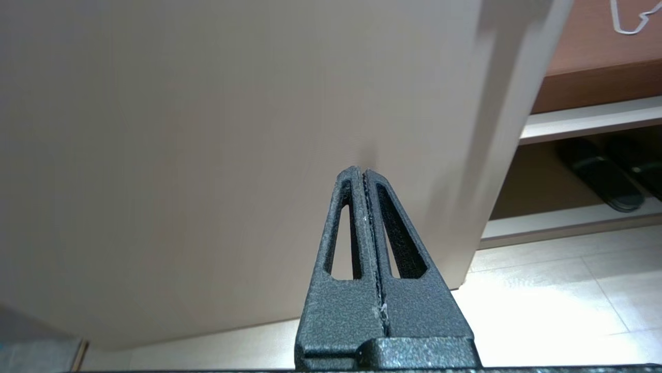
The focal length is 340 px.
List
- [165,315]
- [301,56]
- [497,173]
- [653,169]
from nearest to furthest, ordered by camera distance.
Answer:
1. [301,56]
2. [497,173]
3. [165,315]
4. [653,169]

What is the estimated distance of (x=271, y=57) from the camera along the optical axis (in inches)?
13.83

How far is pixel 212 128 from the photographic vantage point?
407mm

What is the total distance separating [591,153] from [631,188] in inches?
5.42

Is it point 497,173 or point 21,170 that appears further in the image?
point 497,173

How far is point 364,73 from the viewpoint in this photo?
0.379 meters

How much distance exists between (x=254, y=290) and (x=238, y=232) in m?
0.216

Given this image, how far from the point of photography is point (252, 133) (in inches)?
16.54

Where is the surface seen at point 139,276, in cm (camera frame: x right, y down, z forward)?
(-36.0, 16.2, 62.8)

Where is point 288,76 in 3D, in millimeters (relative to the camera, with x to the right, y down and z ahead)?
(-46, -125, 370)

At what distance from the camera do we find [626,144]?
0.973 m

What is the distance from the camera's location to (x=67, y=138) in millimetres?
390

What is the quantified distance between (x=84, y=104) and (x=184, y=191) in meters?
0.161

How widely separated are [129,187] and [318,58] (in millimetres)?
313

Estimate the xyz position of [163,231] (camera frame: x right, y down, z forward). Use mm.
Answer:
(-269, 66, 539)

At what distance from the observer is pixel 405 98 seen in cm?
41.1

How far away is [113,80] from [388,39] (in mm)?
291

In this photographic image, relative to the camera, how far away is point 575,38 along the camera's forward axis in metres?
0.622

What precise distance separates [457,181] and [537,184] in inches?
23.30

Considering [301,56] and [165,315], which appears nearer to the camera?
[301,56]

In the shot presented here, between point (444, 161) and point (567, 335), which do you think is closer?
point (444, 161)

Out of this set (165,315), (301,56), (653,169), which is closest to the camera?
(301,56)

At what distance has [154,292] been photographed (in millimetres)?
683
